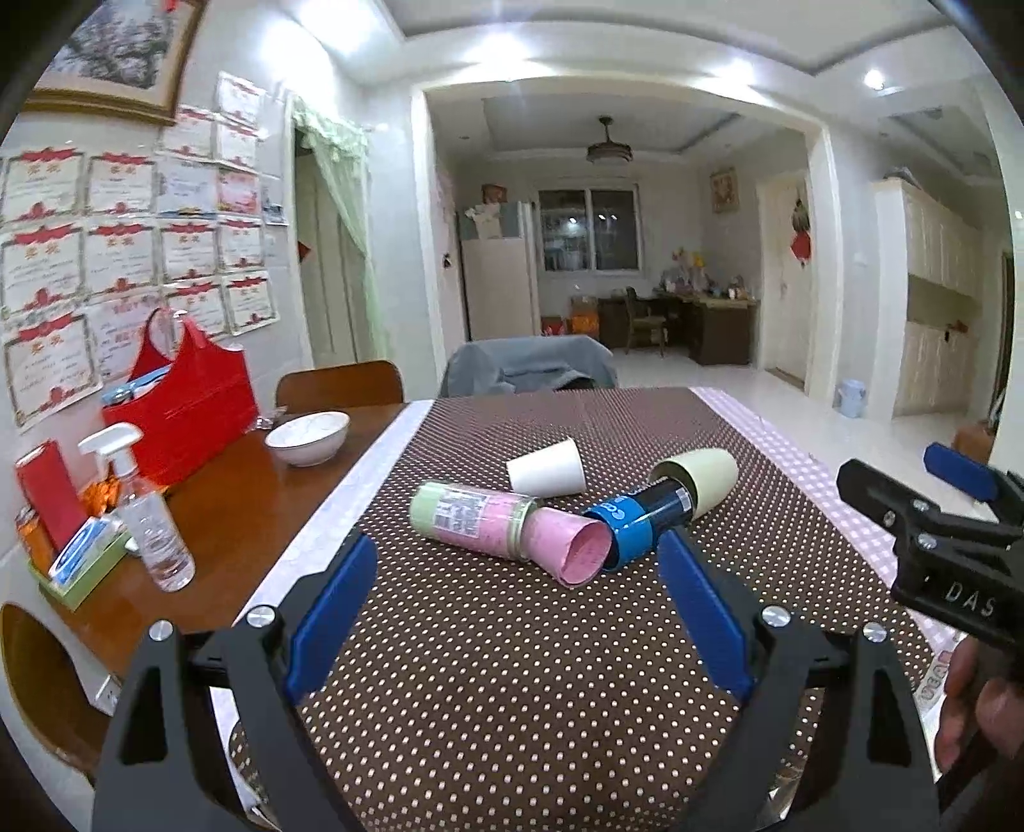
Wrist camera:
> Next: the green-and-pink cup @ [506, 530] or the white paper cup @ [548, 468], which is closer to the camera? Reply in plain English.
It's the green-and-pink cup.
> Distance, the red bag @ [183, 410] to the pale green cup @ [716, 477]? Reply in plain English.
Close to 95.9 centimeters.
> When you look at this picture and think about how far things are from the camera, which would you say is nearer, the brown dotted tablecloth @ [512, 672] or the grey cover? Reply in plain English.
The brown dotted tablecloth is closest.
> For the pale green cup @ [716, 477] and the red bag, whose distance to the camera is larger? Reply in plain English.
The red bag is the more distant one.
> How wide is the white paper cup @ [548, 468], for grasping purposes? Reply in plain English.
Roughly 6.0 centimeters.
